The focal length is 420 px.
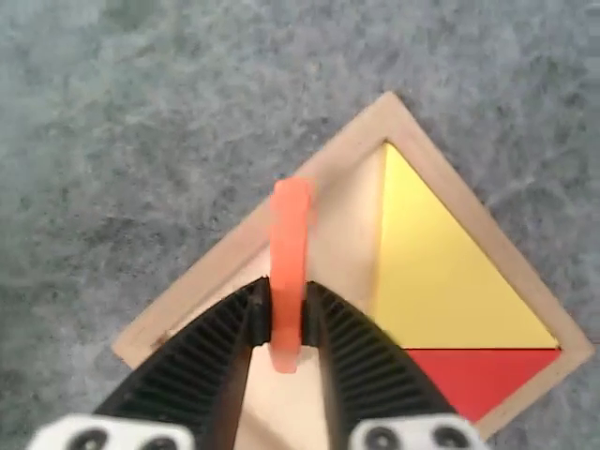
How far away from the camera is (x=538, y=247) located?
6.18 inches

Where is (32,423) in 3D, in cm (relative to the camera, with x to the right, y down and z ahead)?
(-10.0, 7.7, 16.1)

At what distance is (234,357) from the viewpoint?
3.70 inches

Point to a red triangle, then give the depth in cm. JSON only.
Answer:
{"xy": [478, 376], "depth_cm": 15.4}

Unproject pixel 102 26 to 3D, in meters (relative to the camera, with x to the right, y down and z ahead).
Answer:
(-0.061, -0.061, 0.135)

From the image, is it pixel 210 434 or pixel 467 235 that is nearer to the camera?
pixel 210 434

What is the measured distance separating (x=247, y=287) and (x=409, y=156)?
0.222ft

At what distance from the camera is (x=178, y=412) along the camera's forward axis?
78mm

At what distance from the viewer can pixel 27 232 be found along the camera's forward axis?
0.151 metres

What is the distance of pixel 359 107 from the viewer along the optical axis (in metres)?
0.143

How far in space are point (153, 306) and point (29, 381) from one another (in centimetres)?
6.2

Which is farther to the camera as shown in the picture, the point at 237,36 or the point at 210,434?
the point at 237,36

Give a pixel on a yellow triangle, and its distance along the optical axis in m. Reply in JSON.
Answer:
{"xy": [431, 272], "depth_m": 0.147}

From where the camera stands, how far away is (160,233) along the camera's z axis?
0.153 metres

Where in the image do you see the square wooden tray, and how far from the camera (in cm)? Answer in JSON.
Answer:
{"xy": [319, 164], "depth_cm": 13.9}

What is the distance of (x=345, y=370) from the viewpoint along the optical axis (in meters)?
0.091

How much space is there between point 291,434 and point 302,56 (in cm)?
13.6

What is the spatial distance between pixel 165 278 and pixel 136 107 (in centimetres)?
6.1

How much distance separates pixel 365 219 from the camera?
0.482 ft

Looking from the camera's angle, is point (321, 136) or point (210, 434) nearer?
point (210, 434)
